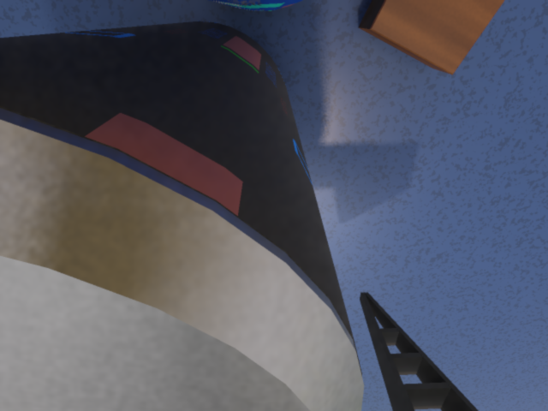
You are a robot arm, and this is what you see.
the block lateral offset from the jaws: Right by 5.2 centimetres
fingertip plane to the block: 2.3 centimetres
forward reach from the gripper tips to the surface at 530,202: 4.2 centimetres
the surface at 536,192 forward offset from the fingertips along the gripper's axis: 4.2 centimetres
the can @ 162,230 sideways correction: Left by 0.8 centimetres
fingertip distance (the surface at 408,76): 11.0 centimetres
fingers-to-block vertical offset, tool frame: Up by 10.4 centimetres
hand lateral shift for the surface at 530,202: Right by 13.7 centimetres
